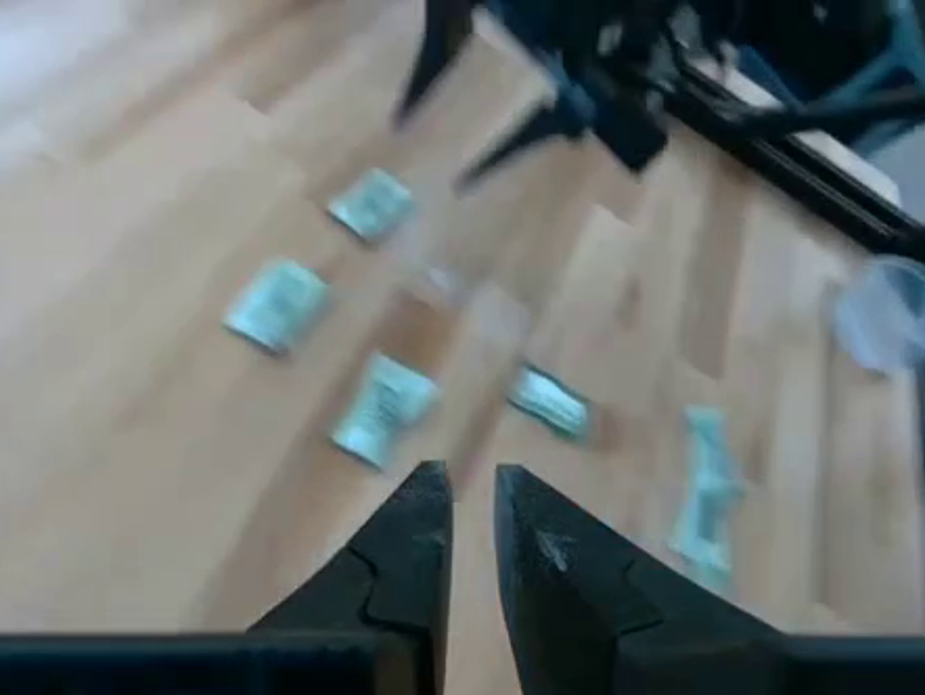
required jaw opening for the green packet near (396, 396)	30 millimeters.
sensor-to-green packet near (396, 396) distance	357 millimeters.
